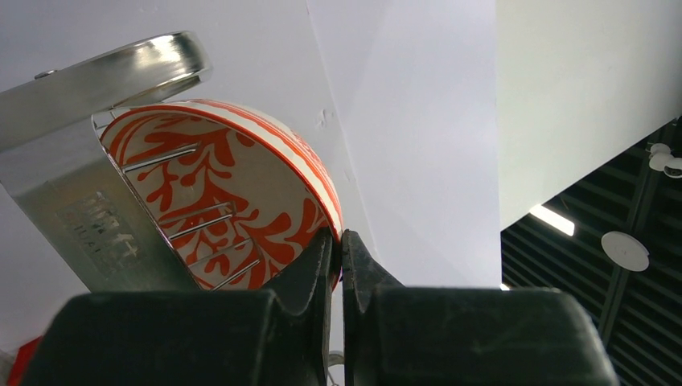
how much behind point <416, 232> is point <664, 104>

about 427 mm

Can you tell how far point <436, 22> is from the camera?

about 578 mm

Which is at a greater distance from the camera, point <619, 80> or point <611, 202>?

point <611, 202>

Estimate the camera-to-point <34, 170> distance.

about 108 mm

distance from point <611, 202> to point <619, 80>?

about 982 mm

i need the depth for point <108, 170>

about 112 mm

